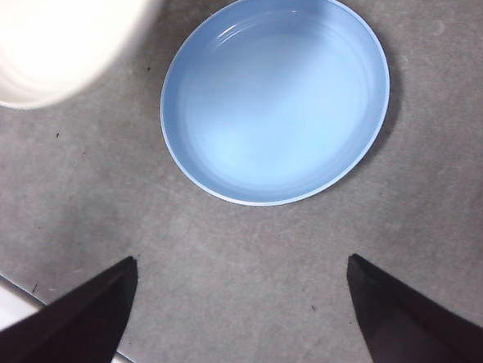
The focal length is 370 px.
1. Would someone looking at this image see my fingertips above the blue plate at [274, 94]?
No
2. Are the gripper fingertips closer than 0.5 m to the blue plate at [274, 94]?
Yes
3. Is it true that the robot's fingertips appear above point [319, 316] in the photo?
Yes
